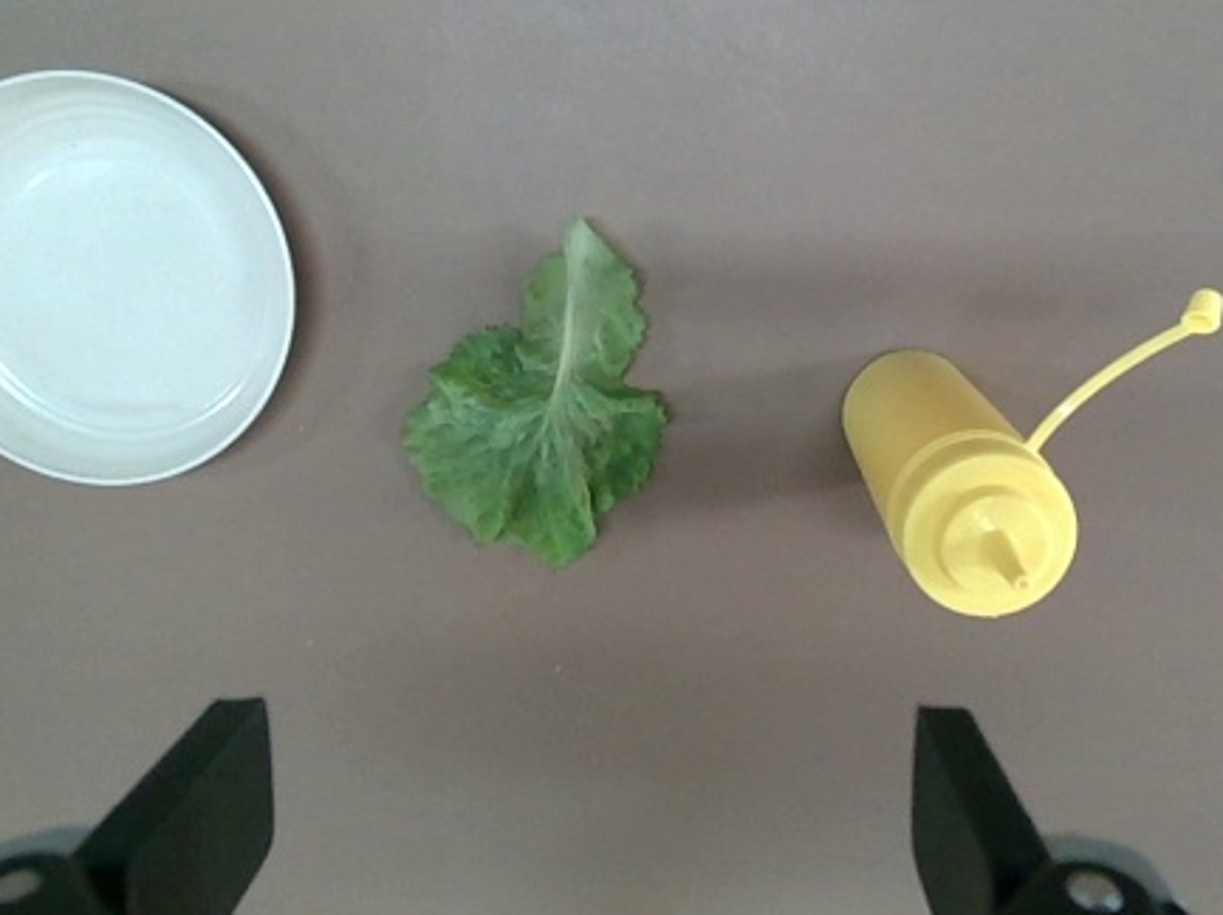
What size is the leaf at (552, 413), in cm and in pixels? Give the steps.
True size ~ 13.9 cm
Opposite edges: (455, 515), (645, 318)
Apparent size = sqrt((645 - 455)**2 + (515 - 318)**2) = 274 px
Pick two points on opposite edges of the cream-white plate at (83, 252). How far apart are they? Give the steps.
True size ~ 19.8 cm
Opposite edges: (87, 74), (87, 481)
Apparent size = 481 - 74 = 407 px
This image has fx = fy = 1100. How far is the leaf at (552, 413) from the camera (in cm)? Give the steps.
Distance from the camera = focal length * true size / apparent size = 1100 * 13.9 / 274 = 55.8 cm
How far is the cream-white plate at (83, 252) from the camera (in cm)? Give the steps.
Distance from the camera = focal length * true size / apparent size = 1100 * 19.8 / 407 = 53.5 cm
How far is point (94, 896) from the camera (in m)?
0.109
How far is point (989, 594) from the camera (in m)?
0.380
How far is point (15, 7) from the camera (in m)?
0.514
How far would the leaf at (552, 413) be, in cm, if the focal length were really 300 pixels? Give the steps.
Distance from the camera = focal length * true size / apparent size = 300 * 13.9 / 274 = 15.2 cm
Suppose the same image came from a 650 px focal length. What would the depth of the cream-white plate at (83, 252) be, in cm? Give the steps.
Distance from the camera = focal length * true size / apparent size = 650 * 19.8 / 407 = 31.6 cm
